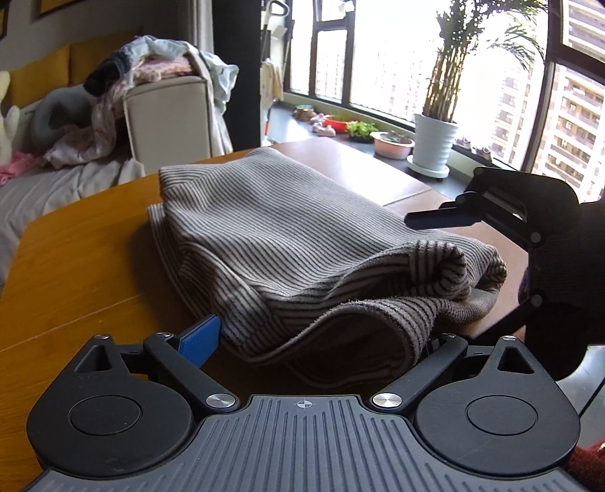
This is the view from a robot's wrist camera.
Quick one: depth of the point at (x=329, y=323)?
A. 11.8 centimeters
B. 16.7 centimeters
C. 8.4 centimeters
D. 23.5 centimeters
A.
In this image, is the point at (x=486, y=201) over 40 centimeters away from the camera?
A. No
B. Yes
A.
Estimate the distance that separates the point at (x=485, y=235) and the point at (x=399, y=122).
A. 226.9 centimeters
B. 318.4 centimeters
A.
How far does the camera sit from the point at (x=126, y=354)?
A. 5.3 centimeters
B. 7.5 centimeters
B.
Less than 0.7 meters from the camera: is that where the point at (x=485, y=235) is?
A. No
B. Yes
B.
